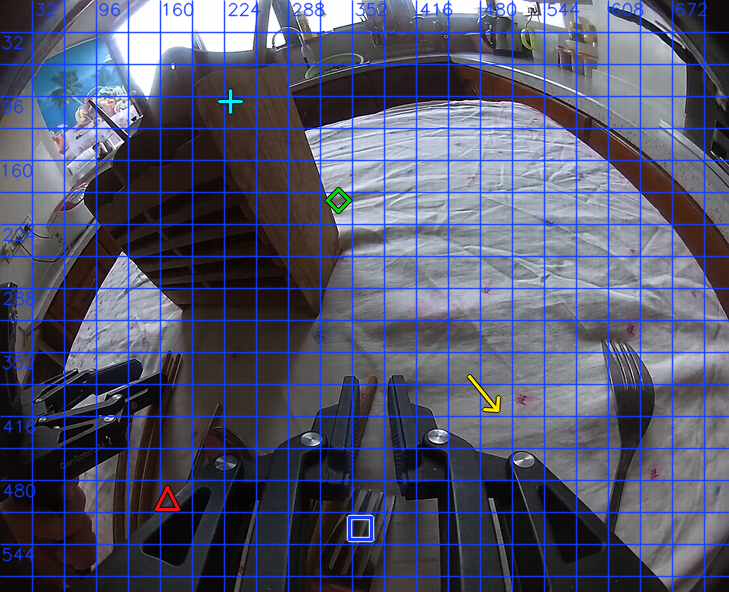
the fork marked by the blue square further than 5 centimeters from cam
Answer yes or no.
Yes
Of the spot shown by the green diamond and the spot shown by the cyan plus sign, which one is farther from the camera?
The spot shown by the green diamond
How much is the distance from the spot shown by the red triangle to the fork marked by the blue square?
12.5 centimeters
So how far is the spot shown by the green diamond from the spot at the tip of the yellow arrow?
20.5 centimeters
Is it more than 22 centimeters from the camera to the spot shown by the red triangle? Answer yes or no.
No
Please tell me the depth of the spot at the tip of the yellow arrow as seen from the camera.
10.9 centimeters
